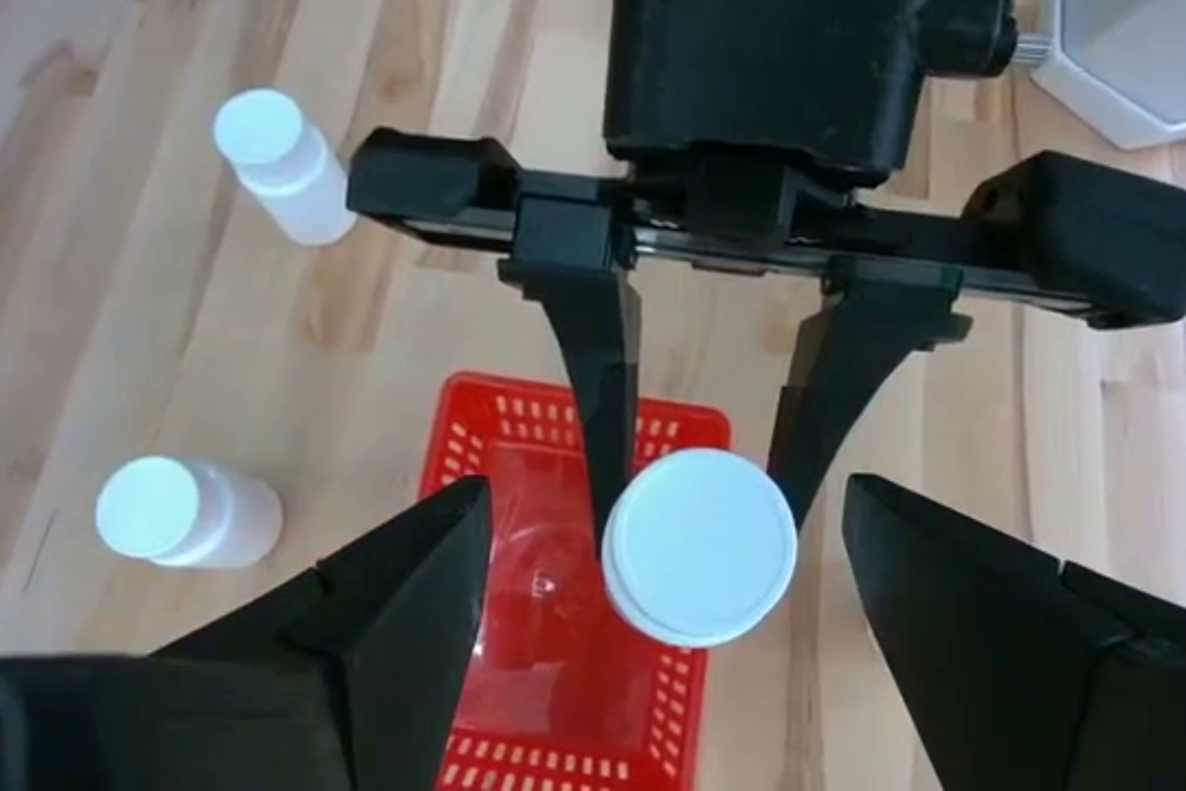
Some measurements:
how far is the bottle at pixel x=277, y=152 from the camera along each axis (x right, y down, z forward)? give three numbers in centimetres.
Answer: [-13.8, -9.8, 29.0]
